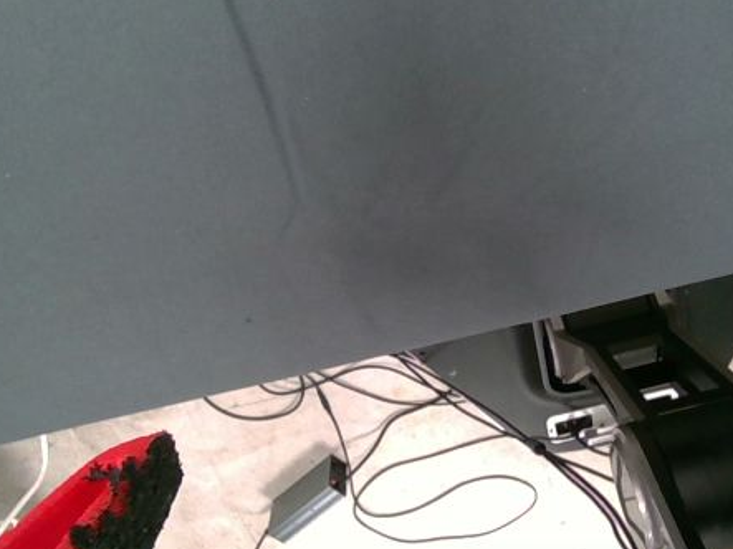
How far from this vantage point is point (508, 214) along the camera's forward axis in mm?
230

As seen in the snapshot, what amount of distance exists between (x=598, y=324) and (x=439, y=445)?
2.414 ft

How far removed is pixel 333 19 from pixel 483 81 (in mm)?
50

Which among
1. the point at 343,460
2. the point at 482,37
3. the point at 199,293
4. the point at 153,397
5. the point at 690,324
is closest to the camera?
the point at 482,37

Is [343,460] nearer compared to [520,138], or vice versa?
[520,138]

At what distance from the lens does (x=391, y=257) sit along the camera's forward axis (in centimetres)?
23.8

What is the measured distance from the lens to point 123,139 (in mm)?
218

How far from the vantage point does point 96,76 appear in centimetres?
20.9

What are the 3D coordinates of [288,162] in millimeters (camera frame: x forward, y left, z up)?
(222, 25, 37)

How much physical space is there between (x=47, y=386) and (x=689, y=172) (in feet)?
0.844

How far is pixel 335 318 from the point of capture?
0.250 meters

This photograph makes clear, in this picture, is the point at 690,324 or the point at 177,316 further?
the point at 690,324

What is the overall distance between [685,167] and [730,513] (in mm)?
372

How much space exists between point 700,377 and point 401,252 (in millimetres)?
558

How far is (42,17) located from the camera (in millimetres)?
202

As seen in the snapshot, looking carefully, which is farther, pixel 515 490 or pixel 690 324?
pixel 515 490

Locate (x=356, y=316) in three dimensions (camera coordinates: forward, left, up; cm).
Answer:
(25.0, 0.3, -1.6)

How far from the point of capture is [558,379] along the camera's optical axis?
96.0 cm

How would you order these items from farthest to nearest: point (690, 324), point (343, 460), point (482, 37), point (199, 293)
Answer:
point (343, 460) > point (690, 324) > point (199, 293) > point (482, 37)

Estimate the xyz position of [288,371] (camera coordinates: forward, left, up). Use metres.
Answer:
(0.261, 0.031, -0.039)

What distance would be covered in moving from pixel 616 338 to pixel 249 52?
0.735 m

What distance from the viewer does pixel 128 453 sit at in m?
0.087

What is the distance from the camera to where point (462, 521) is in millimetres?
1607
